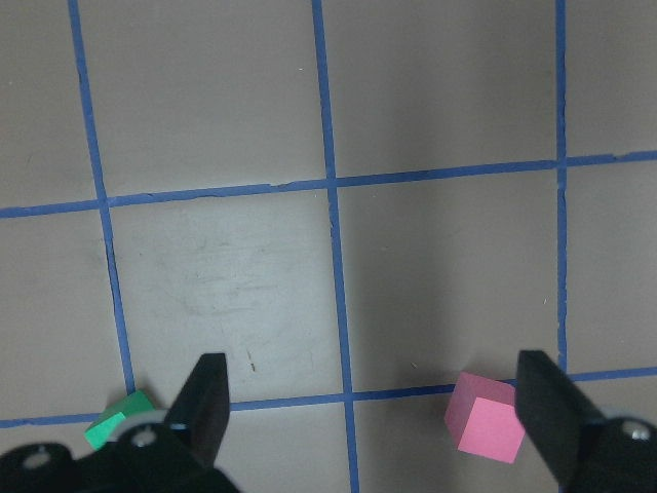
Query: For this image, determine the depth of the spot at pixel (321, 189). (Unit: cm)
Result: 50.6 cm
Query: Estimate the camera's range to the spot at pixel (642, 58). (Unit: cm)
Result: 48.6 cm
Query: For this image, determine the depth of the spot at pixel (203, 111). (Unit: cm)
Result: 49.3 cm
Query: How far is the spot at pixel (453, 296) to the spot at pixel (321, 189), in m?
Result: 0.184 m
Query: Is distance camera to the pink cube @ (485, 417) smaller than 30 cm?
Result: no
